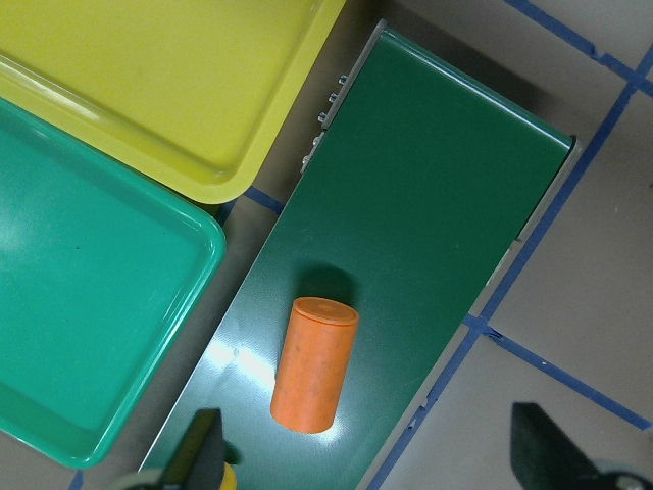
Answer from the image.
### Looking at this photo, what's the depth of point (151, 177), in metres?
about 0.367 metres

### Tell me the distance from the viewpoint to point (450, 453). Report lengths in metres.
about 0.425 metres

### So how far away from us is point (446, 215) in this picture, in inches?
about 12.9 inches

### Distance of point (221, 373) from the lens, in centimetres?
about 34.5 centimetres

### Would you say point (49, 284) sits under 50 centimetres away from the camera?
yep

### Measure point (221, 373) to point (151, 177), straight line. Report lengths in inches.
about 6.2 inches

